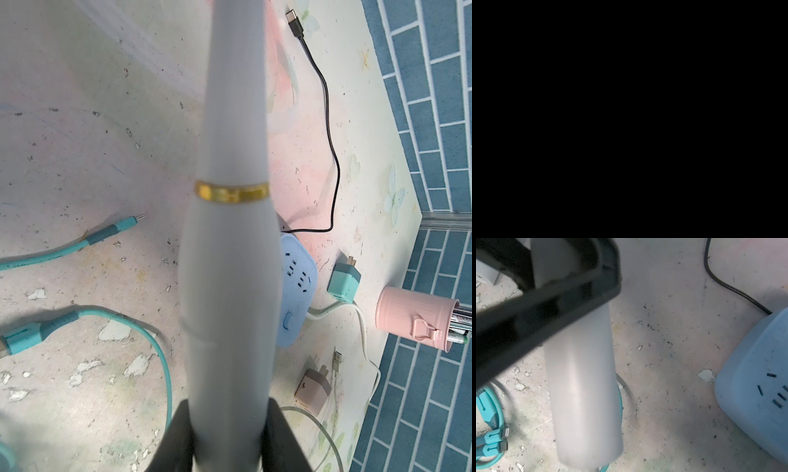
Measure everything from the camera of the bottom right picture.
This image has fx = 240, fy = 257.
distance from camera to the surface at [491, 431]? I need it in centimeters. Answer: 17 cm
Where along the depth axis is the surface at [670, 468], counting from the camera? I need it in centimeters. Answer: 20 cm
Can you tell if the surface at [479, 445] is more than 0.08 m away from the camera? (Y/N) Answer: Y
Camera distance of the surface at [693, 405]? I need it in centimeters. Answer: 21 cm
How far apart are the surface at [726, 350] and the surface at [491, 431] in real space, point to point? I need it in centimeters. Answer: 21 cm
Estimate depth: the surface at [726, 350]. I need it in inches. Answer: 9 in
